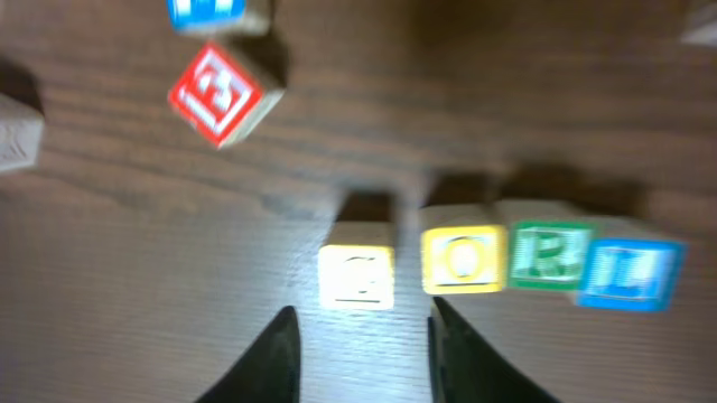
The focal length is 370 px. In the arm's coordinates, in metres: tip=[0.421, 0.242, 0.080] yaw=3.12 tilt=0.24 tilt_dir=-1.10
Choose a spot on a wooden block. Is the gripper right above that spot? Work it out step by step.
Wooden block: at (356, 251)
Going straight down, the gripper lands at: (371, 252)
Offset right in the image ≈ -0.006 m
Offset up in the image ≈ 0.000 m
Image right, in the arm's axes = (cos(yaw), sin(yaw)) = (cos(3.12), sin(3.12)) = (-1.000, 0.022)
Image up, in the arm's axes = (-sin(yaw), cos(yaw)) = (-0.022, -1.000)
Move = offset right * image right + offset up * image up = -0.006 * (-1.000, 0.022) + 0.000 * (-0.022, -1.000) = (0.006, 0.000) m
New position = tip + move = (0.421, 0.242) + (0.006, 0.000) = (0.427, 0.242) m
Distance to move = sqrt(0.006^2 + 0.000^2) = 0.006 m
Lined up (within 0.02 m)? 0.006 < 0.02, so yes
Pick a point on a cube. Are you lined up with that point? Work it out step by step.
Cube: at (203, 17)
Going straight down, the gripper lands at: (371, 252)
Offset right in the image ≈ -0.064 m
Offset up in the image ≈ 0.092 m
Image right, in the arm's axes = (cos(yaw), sin(yaw)) = (cos(3.12), sin(3.12)) = (-1.000, 0.022)
Image up, in the arm's axes = (-sin(yaw), cos(yaw)) = (-0.022, -1.000)
Move = offset right * image right + offset up * image up = -0.064 * (-1.000, 0.022) + 0.092 * (-0.022, -1.000) = (0.062, -0.093) m
New position = tip + move = (0.421, 0.242) + (0.062, -0.093) = (0.483, 0.149) m
Distance to move = sqrt(0.062^2 + (-0.093)^2) = 0.112 m
Lined up (within 0.02 m)? 0.112 >= 0.02, so no
